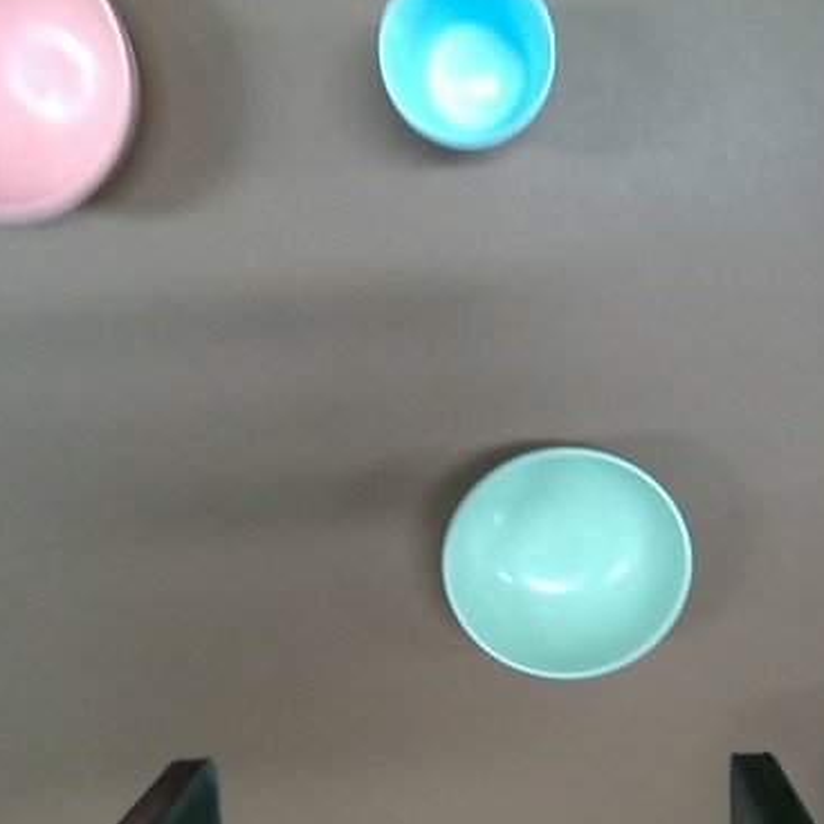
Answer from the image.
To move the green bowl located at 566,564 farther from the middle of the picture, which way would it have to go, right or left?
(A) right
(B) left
(A)
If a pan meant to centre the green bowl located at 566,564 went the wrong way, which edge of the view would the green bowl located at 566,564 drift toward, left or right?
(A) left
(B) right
(B)
